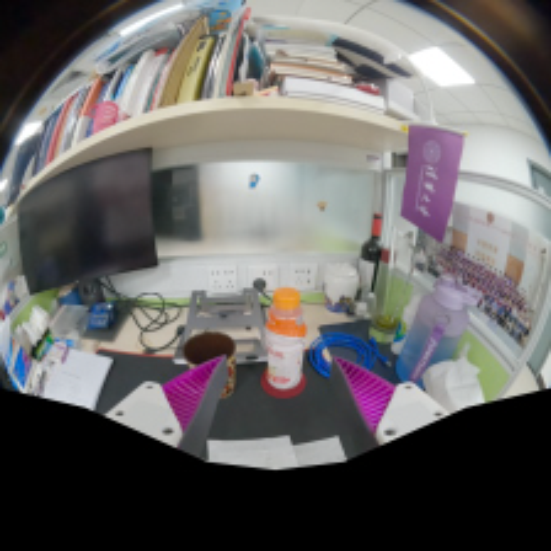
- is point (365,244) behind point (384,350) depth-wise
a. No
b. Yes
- b. Yes
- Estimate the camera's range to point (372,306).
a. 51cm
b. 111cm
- a. 51cm
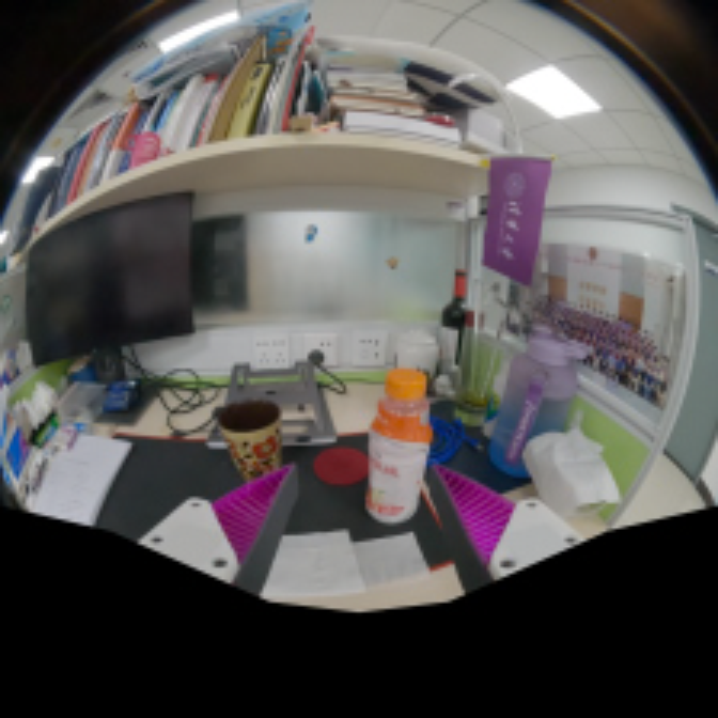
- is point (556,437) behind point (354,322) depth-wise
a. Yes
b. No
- b. No
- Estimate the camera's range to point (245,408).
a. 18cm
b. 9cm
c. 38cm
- c. 38cm
